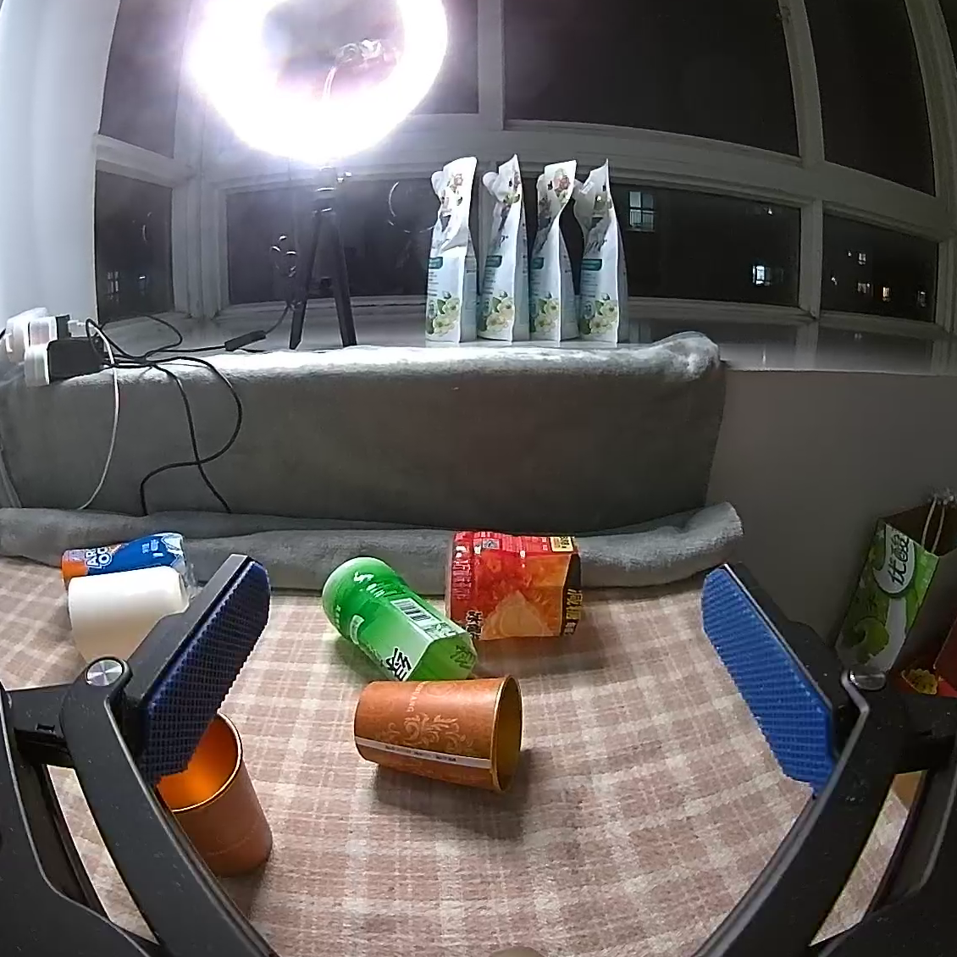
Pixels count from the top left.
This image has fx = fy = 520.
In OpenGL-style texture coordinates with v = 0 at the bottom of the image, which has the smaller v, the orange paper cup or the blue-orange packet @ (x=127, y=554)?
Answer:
The orange paper cup
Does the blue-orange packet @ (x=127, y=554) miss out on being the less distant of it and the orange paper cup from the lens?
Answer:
Yes
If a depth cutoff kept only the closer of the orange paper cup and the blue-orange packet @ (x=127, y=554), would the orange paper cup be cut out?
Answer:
No
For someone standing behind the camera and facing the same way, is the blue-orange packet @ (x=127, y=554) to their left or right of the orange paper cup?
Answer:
Left
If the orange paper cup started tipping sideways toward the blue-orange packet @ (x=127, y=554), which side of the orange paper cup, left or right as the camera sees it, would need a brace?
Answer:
Left
